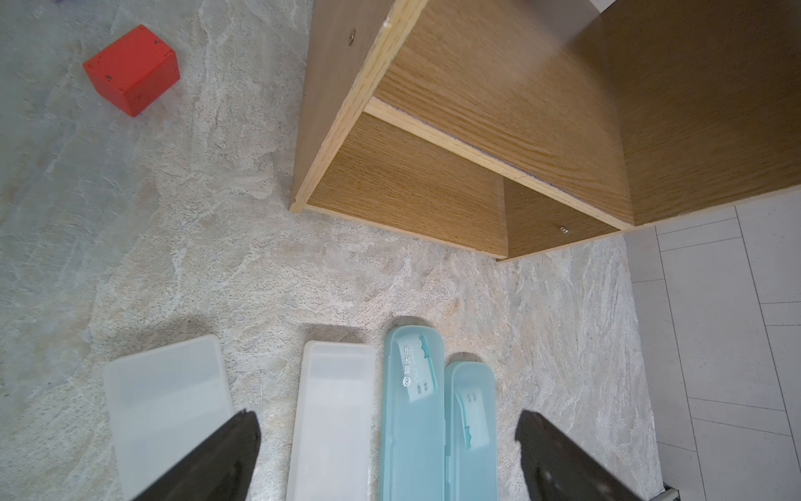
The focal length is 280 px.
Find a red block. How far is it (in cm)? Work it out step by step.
Pixel: (132, 70)
Endpoints: (102, 95), (164, 43)
Size in the image = √((164 - 102)² + (95 - 43)²) = 81 px
Real size ≈ 6.1 cm
Depth = focal length · real size / size in the image = 280 · 6.1 / 81 = 21.1 cm
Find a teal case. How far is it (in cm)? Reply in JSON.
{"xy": [413, 416], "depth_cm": 29.8}
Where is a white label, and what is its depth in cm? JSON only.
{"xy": [468, 395], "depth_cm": 33.8}
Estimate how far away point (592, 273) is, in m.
0.567
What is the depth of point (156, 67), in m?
0.224
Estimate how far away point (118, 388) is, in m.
0.183
